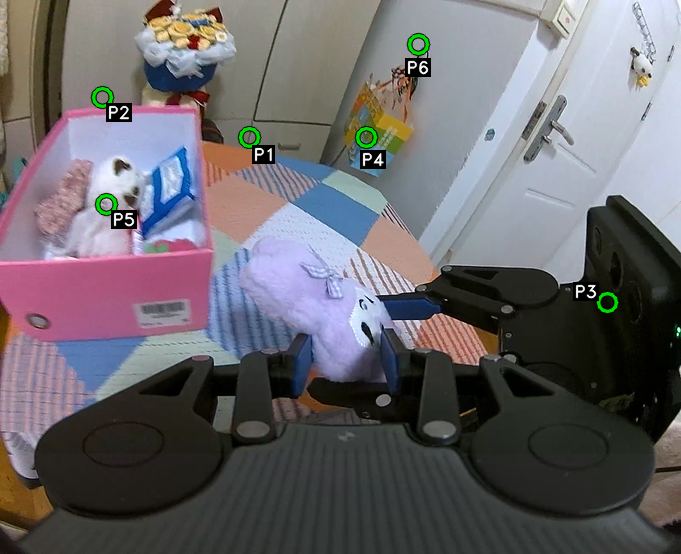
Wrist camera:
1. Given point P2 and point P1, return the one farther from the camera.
point P1
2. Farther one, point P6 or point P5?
point P6
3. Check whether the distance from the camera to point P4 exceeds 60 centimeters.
yes
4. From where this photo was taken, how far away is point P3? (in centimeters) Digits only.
12.6
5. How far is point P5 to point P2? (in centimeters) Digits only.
75.8
